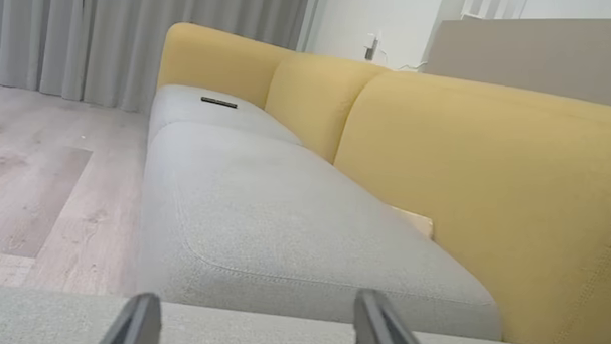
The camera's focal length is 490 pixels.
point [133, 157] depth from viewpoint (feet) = 7.9
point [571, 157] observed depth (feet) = 2.8
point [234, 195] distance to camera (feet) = 2.9
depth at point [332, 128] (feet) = 6.2
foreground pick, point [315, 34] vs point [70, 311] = point [70, 311]
